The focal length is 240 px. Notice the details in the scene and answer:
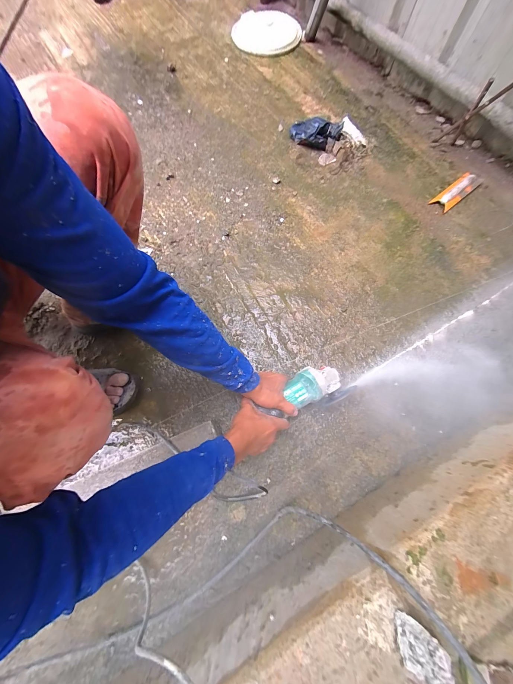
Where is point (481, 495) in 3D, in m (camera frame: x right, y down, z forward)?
(0.326, 0.222, 0.342)

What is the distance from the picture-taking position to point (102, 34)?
3.242 ft

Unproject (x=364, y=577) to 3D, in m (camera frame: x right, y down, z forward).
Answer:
(0.147, 0.321, 0.321)

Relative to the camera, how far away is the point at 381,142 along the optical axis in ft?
2.629

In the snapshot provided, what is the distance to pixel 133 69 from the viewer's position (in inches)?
37.46

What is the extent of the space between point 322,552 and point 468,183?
1036 mm

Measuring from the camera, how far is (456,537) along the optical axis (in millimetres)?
325

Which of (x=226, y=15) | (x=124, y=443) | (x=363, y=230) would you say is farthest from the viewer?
(x=226, y=15)

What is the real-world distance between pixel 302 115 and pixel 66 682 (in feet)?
5.164

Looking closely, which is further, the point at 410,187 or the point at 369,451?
the point at 410,187

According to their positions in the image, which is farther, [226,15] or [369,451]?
[226,15]

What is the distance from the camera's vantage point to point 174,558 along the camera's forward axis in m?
0.467

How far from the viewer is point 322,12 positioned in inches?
36.44

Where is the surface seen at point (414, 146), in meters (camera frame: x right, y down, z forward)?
(0.533, -0.661, 0.796)

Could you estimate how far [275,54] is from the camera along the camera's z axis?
3.083 ft

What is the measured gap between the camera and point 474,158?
762 millimetres

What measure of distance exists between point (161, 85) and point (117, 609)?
5.163 ft

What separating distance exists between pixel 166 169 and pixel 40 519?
3.095ft

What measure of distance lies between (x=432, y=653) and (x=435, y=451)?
316 mm

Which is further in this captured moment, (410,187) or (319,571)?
(410,187)

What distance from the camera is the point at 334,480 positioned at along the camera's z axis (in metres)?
0.512

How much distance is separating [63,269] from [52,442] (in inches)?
6.03

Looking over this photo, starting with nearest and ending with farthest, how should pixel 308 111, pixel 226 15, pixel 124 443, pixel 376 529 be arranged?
pixel 376 529, pixel 124 443, pixel 308 111, pixel 226 15
